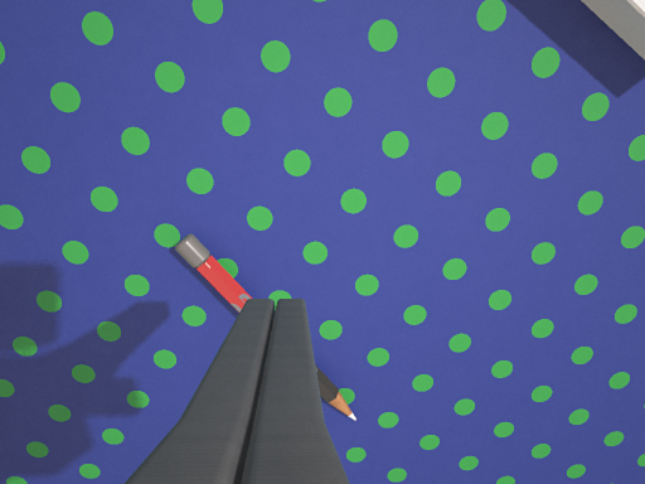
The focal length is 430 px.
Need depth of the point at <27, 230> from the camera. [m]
Around 0.181 meters
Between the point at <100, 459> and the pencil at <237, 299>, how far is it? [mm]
Around 127 millimeters
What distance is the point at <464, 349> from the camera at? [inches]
Around 8.4 inches
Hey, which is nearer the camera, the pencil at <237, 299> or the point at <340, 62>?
The point at <340, 62>
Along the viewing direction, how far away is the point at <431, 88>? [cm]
Around 16.7 centimeters
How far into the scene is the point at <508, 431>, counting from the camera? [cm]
Around 23.3 centimeters
